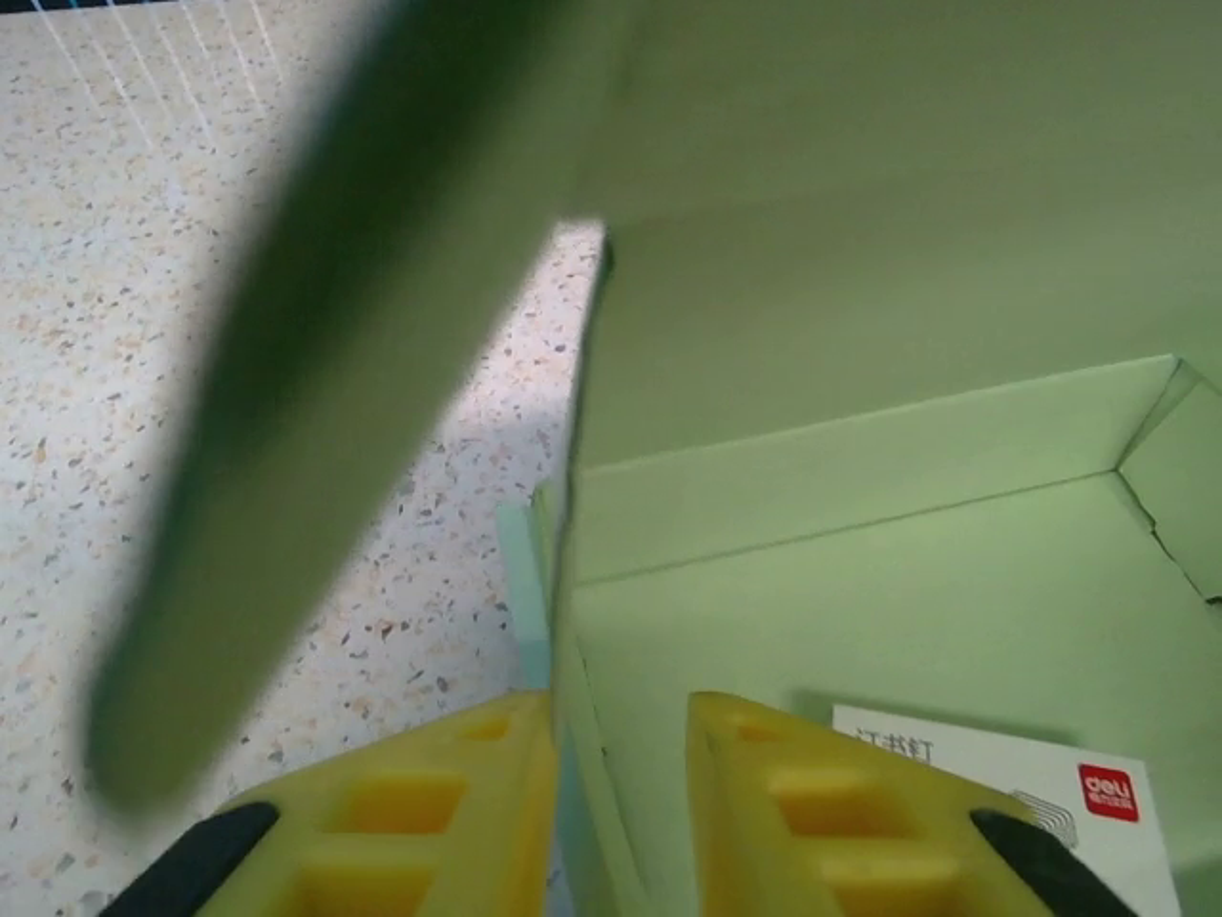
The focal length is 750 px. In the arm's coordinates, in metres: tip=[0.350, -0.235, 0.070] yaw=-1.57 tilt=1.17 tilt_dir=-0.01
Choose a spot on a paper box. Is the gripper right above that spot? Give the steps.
Paper box: at (860, 287)
Where the gripper would land: (616, 838)
Offset right in the image ~ 0.033 m
Offset up in the image ~ 0.051 m
Image right, in the arm's axes = (cos(yaw), sin(yaw)) = (cos(-1.57), sin(-1.57)) = (0.001, -1.000)
Image up, in the arm's axes = (-sin(yaw), cos(yaw)) = (1.000, 0.001)
Move = offset right * image right + offset up * image up = 0.033 * (0.001, -1.000) + 0.051 * (1.000, 0.001) = (0.051, -0.033) m
New position = tip + move = (0.350, -0.235) + (0.051, -0.033) = (0.401, -0.268) m
Length of the move = sqrt(0.051**2 + (-0.033)**2) = 0.061 m
Lined up (within 0.02 m)? 0.061 >= 0.02, so no
